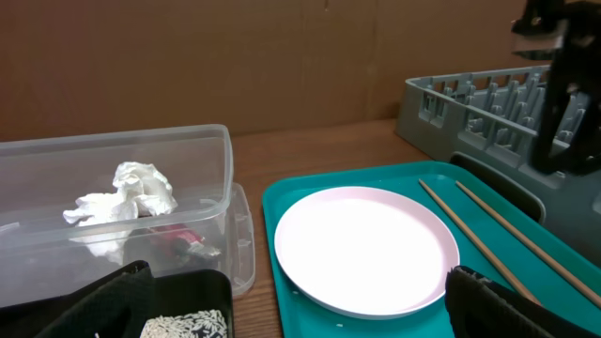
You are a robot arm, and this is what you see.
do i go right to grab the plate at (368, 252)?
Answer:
yes
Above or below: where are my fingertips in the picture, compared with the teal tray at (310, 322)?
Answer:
above
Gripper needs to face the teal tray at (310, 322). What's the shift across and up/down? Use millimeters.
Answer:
right: 8 millimetres, down: 160 millimetres
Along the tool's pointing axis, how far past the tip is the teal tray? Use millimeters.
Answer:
105 millimetres
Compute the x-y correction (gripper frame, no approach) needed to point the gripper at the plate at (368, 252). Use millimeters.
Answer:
right: 71 millimetres, down: 149 millimetres
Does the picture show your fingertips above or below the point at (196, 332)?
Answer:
above
